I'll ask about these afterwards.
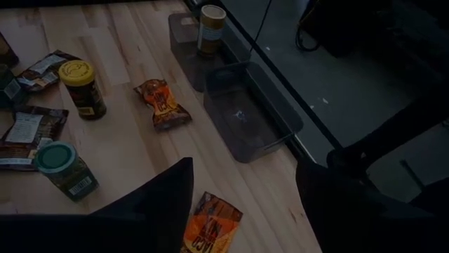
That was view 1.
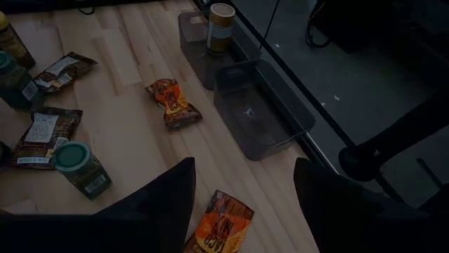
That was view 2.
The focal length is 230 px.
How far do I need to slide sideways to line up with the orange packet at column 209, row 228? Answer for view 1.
Should be 3.7 cm to the left.

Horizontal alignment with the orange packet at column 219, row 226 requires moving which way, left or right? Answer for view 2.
From what I can see, left.

